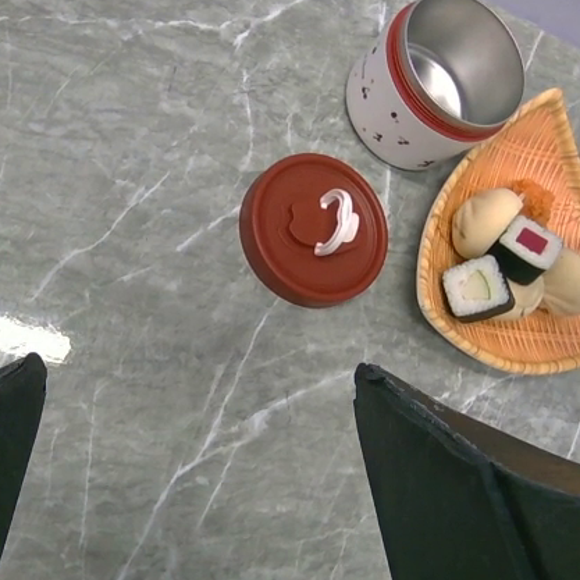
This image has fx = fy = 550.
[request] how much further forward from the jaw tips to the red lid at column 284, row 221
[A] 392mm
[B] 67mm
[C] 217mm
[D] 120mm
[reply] [C]
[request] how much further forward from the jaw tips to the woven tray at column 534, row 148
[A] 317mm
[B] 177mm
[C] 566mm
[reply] [A]
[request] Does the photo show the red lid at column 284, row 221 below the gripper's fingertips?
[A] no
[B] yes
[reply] [A]
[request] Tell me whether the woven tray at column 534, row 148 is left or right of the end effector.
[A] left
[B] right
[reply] [B]
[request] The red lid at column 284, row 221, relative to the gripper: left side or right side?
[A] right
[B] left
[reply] [A]
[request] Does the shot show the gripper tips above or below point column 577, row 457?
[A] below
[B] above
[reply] [B]
